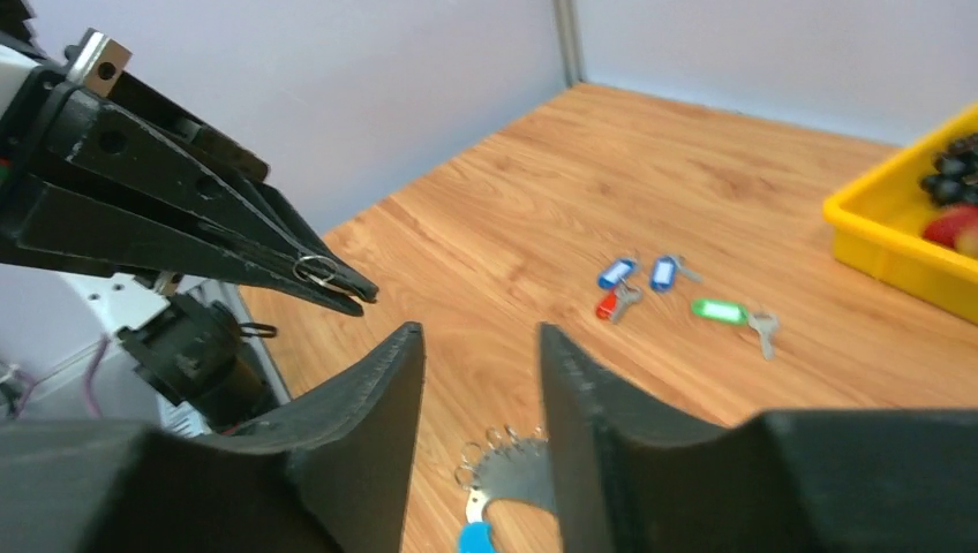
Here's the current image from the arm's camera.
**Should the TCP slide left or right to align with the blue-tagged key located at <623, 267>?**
Right, as far as I can tell.

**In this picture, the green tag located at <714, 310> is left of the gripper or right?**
Right, as far as I can tell.

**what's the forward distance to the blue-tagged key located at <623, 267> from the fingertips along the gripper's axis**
Approx. 10.5 in.

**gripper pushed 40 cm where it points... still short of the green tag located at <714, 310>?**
No.

